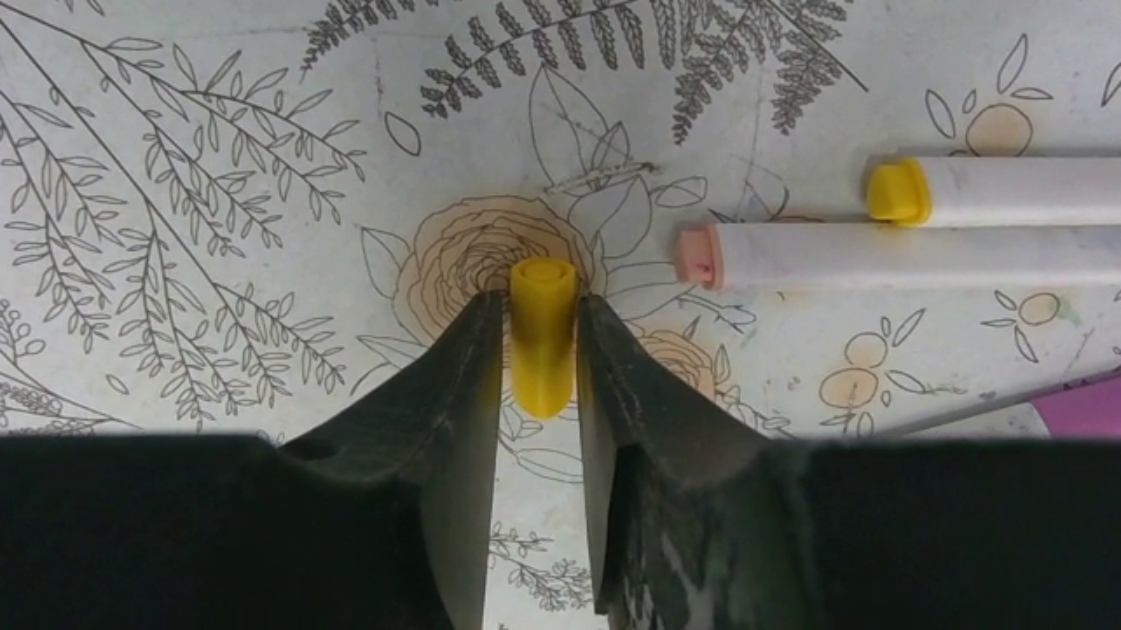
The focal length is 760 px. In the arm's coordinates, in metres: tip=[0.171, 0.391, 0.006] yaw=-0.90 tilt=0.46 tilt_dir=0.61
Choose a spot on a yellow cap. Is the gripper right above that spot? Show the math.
Yellow cap: at (543, 276)
Spot straight below the gripper: (538, 308)
Offset right in the picture ≈ 0.001 m
Offset up in the picture ≈ 0.009 m
Picture right, in the arm's axes = (cos(yaw), sin(yaw)) = (cos(-0.90), sin(-0.90)) = (0.622, -0.783)
Picture up, in the arm's axes = (-sin(yaw), cos(yaw)) = (0.783, 0.622)
Move = offset right * picture right + offset up * picture up = 0.001 * (0.622, -0.783) + 0.009 * (0.783, 0.622) = (0.008, 0.005) m
Goal = tip + move = (0.171, 0.391) + (0.008, 0.005) = (0.179, 0.396) m
Length of the move = sqrt(0.008^2 + 0.005^2) = 0.009 m
Lined up (within 0.02 m)? 0.009 < 0.02, so yes
